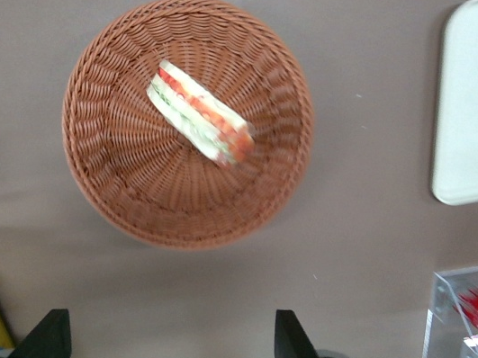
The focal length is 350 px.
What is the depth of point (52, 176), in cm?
47.5
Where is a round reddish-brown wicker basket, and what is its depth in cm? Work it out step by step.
Pixel: (104, 128)
Edge pixels: (98, 34), (276, 212)
Span in pixels = sqrt((276 - 98)^2 + (212 - 34)^2) = 252 px
Real span: about 28.9 cm
Distance = focal length * real span / span in pixels = 350 * 28.9 / 252 = 40.1 cm
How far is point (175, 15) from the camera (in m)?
0.373
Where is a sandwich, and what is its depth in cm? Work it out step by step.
Pixel: (202, 114)
Edge pixels: (183, 134), (213, 96)
Span in pixels = sqrt((213 - 183)^2 + (134 - 96)^2) = 48 px
Real span: about 4.9 cm
Distance = focal length * real span / span in pixels = 350 * 4.9 / 48 = 35.7 cm
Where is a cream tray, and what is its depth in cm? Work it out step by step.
Pixel: (461, 118)
Edge pixels: (458, 6), (458, 205)
Span in pixels = 205 - 6 = 199 px
Real span: about 26.5 cm
Distance = focal length * real span / span in pixels = 350 * 26.5 / 199 = 46.6 cm
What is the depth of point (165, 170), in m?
0.464
